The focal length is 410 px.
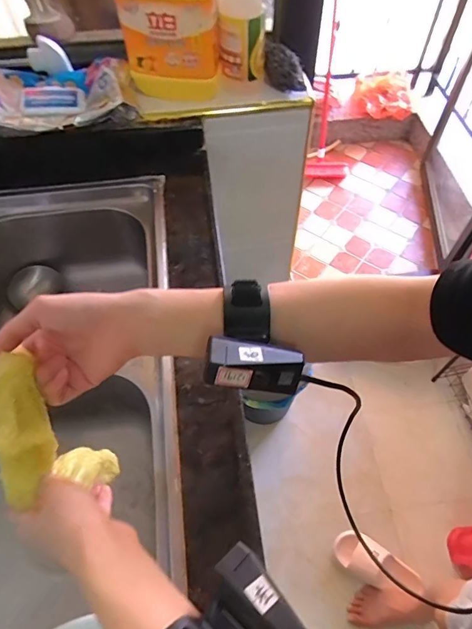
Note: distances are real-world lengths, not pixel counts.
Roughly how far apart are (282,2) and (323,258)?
116.3 centimetres

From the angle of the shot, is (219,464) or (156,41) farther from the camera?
(156,41)

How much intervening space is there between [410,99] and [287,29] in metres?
1.75

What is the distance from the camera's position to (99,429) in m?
0.63

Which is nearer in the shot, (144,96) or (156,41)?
(156,41)

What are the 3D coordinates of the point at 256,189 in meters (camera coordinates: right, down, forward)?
(0.046, -0.267, 0.918)

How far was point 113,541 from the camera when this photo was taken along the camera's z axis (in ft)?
0.86

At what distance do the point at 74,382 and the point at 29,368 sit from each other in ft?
0.12

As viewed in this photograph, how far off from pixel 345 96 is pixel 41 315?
218.2cm

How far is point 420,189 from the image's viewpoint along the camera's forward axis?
2039 mm

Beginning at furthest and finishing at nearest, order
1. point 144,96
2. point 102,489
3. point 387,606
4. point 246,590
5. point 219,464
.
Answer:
1. point 387,606
2. point 144,96
3. point 219,464
4. point 102,489
5. point 246,590

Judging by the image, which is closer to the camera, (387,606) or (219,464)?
(219,464)

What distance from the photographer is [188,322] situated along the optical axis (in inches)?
12.51

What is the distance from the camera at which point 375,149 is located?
220.8cm

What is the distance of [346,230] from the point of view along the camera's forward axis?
186.7 centimetres

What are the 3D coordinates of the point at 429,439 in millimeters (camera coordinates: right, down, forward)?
(594, 387, 1225)

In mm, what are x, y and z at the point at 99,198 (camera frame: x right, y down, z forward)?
(-238, -201, 746)

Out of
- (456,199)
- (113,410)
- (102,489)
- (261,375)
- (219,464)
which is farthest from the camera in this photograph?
(456,199)

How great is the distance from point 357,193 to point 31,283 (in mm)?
1640

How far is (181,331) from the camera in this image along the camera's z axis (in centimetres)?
31.8

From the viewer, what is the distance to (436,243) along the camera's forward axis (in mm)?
1757

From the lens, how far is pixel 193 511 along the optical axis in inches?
17.03

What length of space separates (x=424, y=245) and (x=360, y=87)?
883 mm
